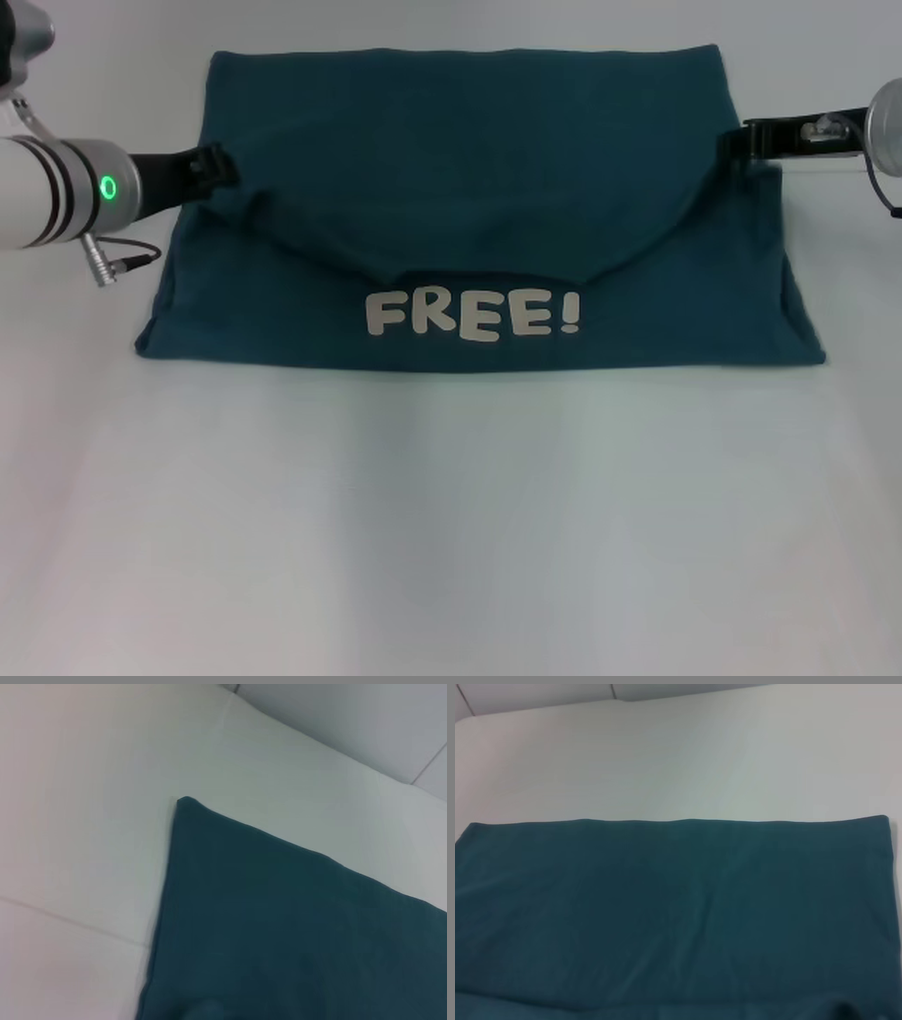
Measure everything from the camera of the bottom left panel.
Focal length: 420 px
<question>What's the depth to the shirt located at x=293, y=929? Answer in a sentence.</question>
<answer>I'd say 38.0 centimetres.</answer>
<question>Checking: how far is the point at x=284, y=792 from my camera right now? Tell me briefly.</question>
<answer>57.0 centimetres from the camera.</answer>
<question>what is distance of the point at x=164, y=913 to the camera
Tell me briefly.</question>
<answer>Looks like 32.5 centimetres.</answer>
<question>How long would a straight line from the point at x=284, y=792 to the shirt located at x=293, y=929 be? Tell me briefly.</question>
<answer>roughly 24.3 centimetres</answer>
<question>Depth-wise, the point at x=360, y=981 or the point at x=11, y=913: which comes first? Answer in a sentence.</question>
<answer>The point at x=11, y=913 is closer.</answer>
